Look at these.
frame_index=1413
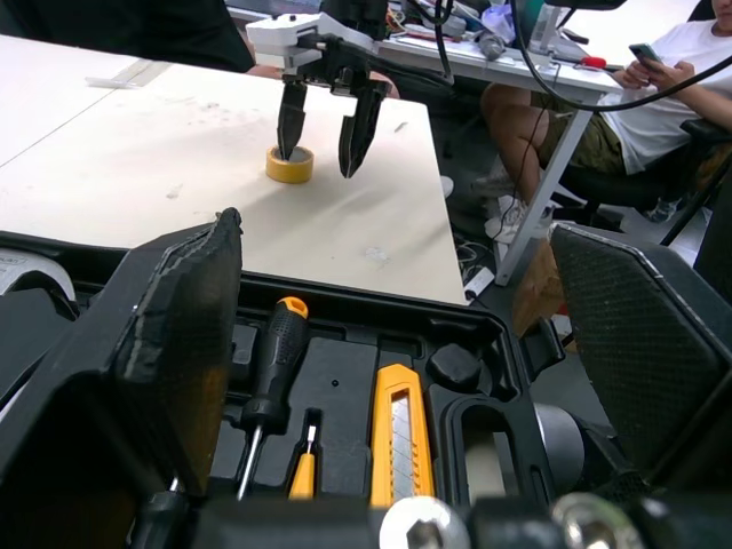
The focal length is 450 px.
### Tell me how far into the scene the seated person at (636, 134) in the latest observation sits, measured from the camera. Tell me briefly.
The seated person at (636, 134) in the latest observation sits about 138.0 centimetres away.

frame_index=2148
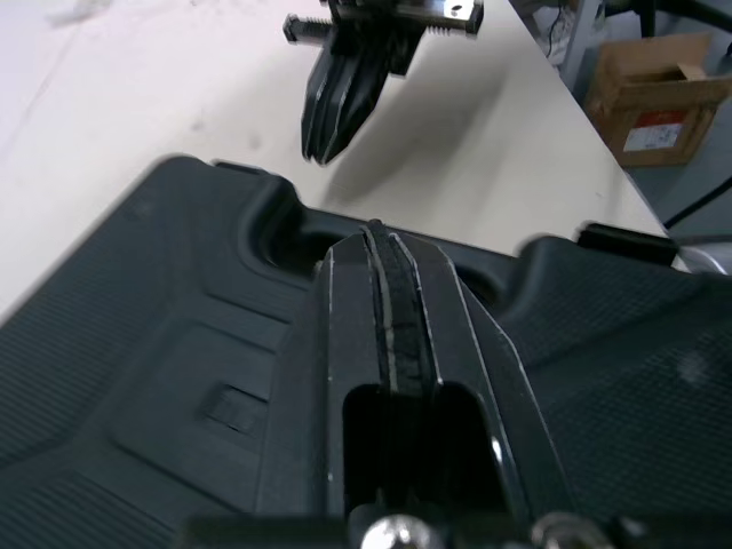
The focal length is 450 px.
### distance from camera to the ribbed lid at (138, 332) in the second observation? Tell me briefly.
15.9 centimetres.

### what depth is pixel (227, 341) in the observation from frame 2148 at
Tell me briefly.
I'd say 15.2 centimetres.

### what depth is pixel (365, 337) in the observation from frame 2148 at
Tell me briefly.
The depth is 6.0 centimetres.

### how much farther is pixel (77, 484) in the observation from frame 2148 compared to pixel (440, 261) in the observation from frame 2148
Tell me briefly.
Approximately 5.4 centimetres.

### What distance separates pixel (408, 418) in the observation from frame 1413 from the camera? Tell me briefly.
Somewhere near 21.8 centimetres.

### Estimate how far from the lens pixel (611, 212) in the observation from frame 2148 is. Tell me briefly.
The camera is 22.2 centimetres from pixel (611, 212) in the observation from frame 2148.

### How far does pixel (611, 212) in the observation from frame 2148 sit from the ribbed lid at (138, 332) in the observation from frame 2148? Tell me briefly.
I'd say 21.9 centimetres.

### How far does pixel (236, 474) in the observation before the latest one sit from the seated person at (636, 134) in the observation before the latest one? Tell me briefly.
Around 157.7 centimetres.

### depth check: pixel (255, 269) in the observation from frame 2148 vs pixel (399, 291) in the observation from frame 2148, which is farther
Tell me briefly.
I'd go with pixel (255, 269) in the observation from frame 2148.

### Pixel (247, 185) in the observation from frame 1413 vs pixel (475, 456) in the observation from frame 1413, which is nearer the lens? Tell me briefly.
Pixel (475, 456) in the observation from frame 1413 is nearer the lens.

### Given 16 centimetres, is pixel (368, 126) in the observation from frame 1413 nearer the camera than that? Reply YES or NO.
NO

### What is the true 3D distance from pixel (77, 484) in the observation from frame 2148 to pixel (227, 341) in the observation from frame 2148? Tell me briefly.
It comes to 5.9 centimetres.

